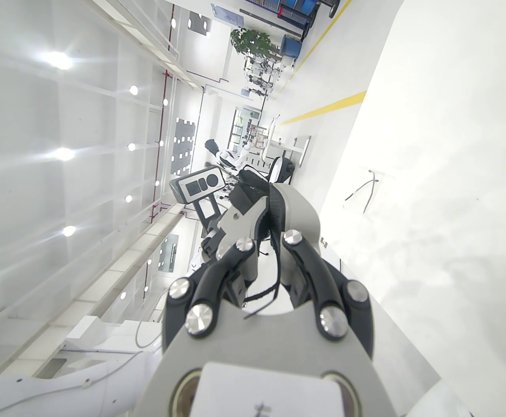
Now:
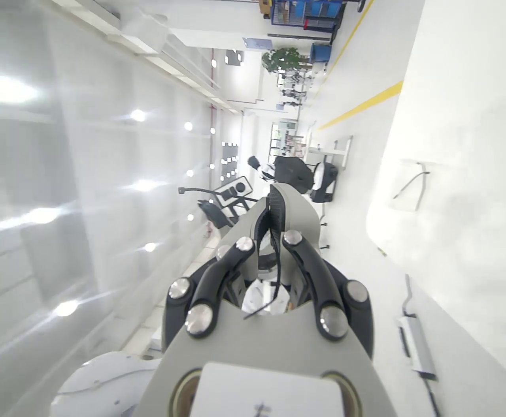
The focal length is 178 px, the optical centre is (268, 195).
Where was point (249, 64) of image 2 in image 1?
[216, 36]
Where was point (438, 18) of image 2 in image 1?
[404, 42]
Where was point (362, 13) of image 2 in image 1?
[333, 19]
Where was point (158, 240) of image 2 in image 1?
[81, 222]
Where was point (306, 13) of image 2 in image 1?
[282, 1]
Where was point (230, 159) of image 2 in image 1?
[184, 139]
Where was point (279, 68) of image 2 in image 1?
[248, 50]
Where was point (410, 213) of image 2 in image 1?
[358, 215]
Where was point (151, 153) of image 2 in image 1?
[77, 114]
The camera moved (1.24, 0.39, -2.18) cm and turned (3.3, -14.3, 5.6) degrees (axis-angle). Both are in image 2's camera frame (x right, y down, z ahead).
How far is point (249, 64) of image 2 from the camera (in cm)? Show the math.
In image 1: (216, 36)
Lens distortion: small
Corrected for the turn = (216, 36) rotated by (-3.3, 14.3, -5.6) degrees = (250, 64)
Shift in x = 250 - 249 = 1 px, too small to triangulate
Depth by eye ≈ 726.5 cm
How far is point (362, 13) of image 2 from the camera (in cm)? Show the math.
In image 1: (333, 19)
Lens distortion: small
Corrected for the turn = (333, 19) rotated by (-3.3, 14.3, -5.6) degrees = (364, 12)
Shift in x = 364 - 362 = 2 px, too small to triangulate
Depth by eye ≈ 283.9 cm
